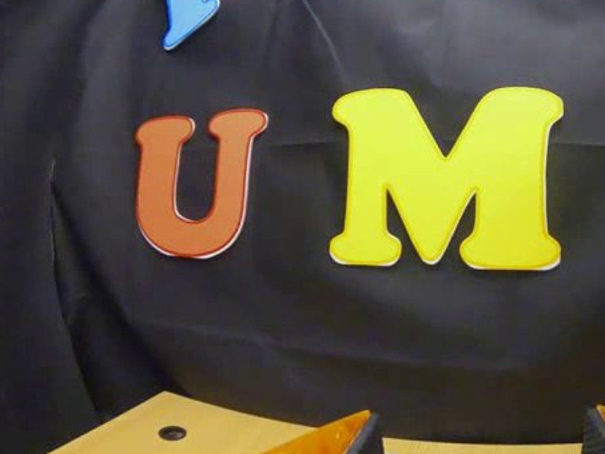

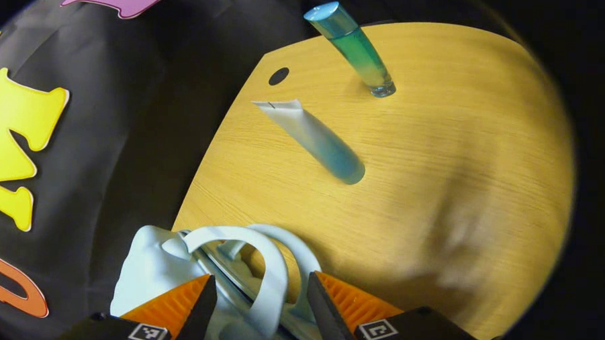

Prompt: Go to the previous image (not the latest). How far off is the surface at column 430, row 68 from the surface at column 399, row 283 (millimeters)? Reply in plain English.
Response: Around 354 millimeters, point to point.

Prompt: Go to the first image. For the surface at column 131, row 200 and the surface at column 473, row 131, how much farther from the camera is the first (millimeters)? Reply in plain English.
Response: Roughly 269 millimeters.

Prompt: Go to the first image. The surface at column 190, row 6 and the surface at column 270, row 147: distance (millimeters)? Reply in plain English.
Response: Just about 428 millimeters.

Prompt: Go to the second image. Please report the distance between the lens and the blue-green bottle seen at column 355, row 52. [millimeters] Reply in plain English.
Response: About 160 millimeters.

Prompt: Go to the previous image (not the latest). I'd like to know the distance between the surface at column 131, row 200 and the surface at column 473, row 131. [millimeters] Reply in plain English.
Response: About 641 millimeters apart.

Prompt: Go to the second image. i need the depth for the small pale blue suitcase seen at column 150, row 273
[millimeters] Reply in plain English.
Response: 109 millimeters, roughly.

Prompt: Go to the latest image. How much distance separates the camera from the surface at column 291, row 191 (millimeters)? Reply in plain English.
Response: Close to 228 millimeters.

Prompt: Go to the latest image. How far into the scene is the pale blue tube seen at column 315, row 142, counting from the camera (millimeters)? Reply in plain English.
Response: Looks like 133 millimeters.

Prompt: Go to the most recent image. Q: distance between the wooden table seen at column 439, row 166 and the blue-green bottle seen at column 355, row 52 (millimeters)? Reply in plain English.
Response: Roughly 129 millimeters in a straight line.

